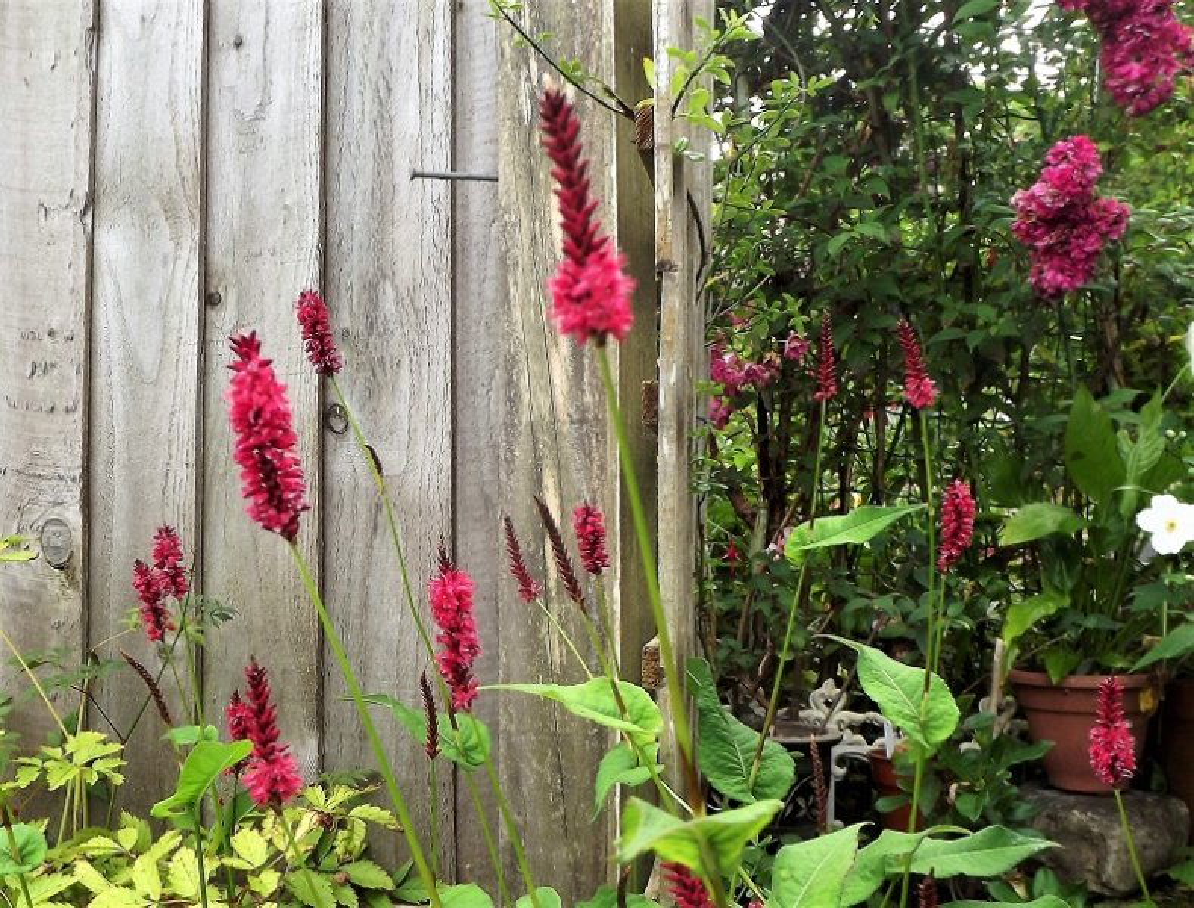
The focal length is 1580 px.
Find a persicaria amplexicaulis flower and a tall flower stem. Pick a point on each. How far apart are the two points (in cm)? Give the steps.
Persicaria amplexicaulis flower: pixel (584, 241), depth ~ 77.4 cm
Tall flower stem: pixel (651, 581), depth ~ 80.9 cm
Gap in the image plane ~ 17.3 cm
Depth gap = 80.9 - 77.4 = 3.5 cm
Straight-line distance = sqrt(gap in the image plane**2 + depth gap**2) = sqrt(17.3**2 + 3.5**2) = 17.7 cm
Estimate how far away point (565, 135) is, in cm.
76.5
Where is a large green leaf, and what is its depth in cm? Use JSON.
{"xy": [603, 704], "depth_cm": 109.6}
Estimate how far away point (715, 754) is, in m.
1.339
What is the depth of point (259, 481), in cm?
92.8
